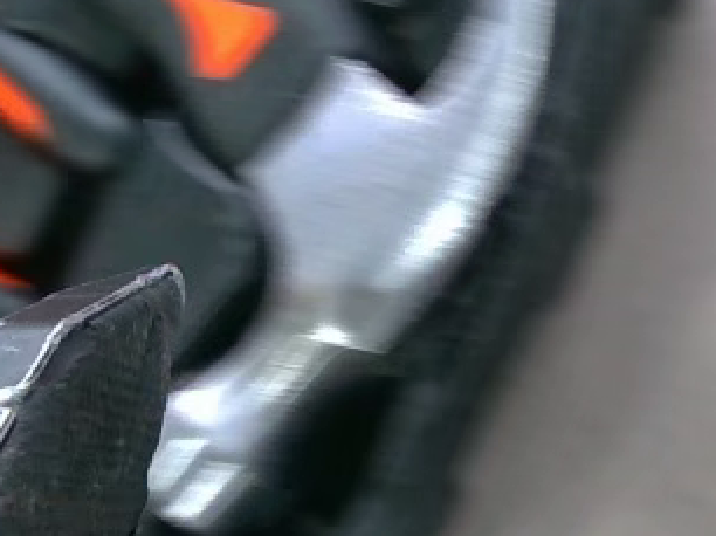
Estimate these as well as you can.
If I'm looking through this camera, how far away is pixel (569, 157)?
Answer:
11 centimeters from the camera.
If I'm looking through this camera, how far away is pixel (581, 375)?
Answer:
11 centimeters from the camera.
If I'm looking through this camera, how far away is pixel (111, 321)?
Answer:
8 centimeters from the camera.
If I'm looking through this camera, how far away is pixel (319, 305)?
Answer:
11 centimeters from the camera.
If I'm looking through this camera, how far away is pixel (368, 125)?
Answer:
11 centimeters from the camera.
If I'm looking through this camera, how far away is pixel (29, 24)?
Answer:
16 centimeters from the camera.
